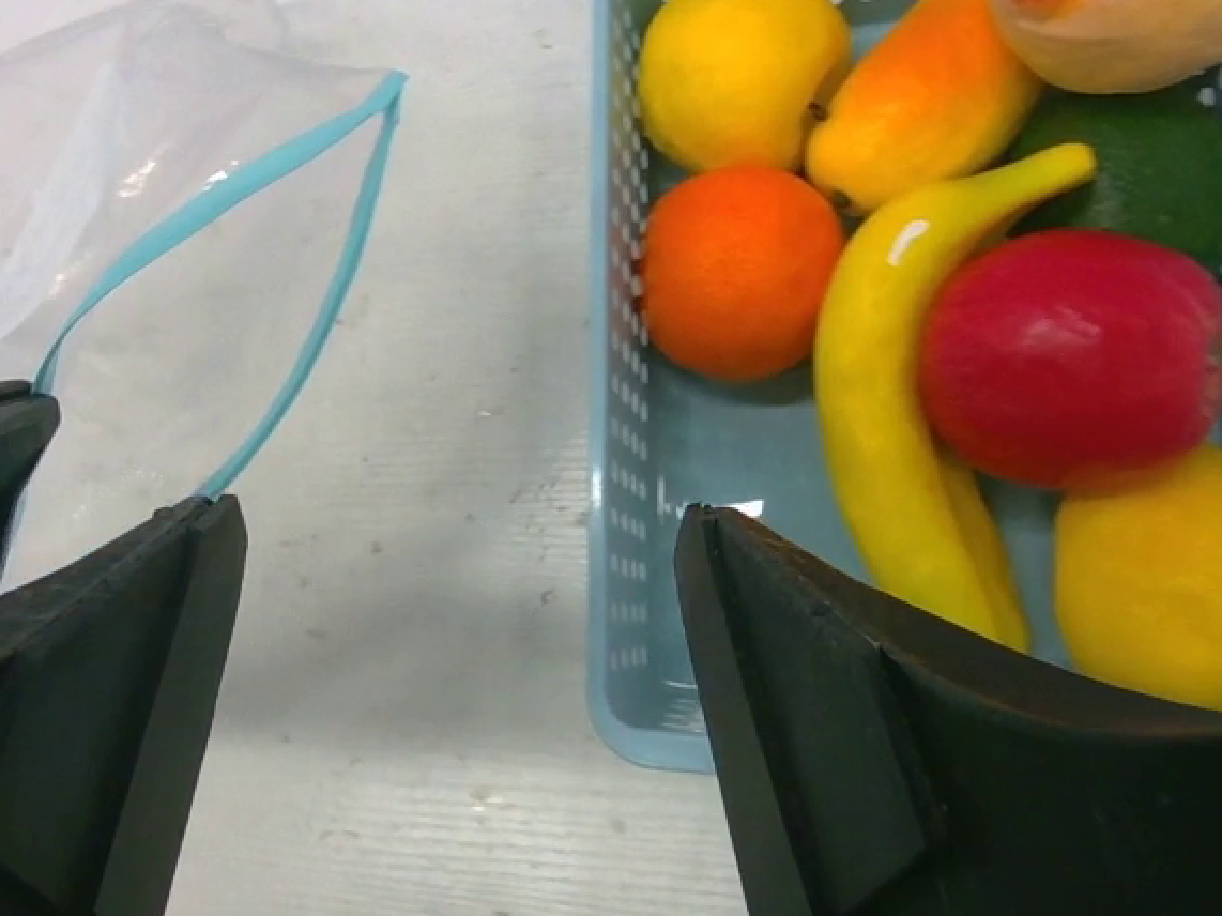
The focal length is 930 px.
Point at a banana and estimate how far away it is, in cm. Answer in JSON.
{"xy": [906, 489], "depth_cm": 27.6}
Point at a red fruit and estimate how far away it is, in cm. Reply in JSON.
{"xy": [1077, 337], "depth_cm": 24.2}
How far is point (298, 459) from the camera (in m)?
0.421
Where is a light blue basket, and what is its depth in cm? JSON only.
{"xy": [692, 444], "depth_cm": 36.5}
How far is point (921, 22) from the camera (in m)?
0.321
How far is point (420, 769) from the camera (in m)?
0.374
